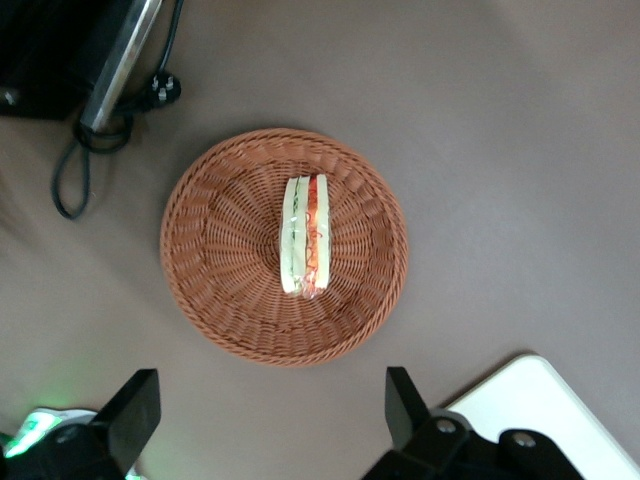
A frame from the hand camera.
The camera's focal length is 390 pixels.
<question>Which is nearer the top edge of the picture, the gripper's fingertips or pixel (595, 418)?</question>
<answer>The gripper's fingertips.</answer>
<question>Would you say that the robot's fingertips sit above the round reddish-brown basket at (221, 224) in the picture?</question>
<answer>No.</answer>
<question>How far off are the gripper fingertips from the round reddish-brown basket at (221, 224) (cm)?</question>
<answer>35.7 cm.</answer>
